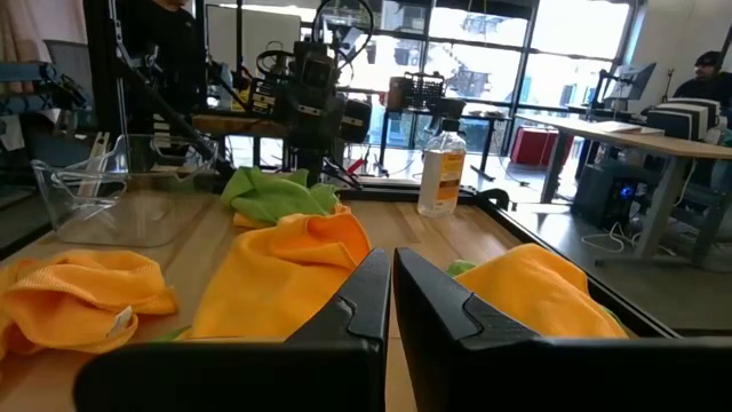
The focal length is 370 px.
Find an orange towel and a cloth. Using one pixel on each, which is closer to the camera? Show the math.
Orange towel: pixel (77, 293), depth ≈ 32.2 cm
Cloth: pixel (288, 264), depth ≈ 36.3 cm
Depths: 32.2 < 36.3
Answer: orange towel
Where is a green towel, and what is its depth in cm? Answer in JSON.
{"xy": [265, 196], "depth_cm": 63.5}
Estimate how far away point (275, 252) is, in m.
0.382
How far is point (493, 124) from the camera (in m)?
4.525
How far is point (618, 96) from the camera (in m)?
4.274
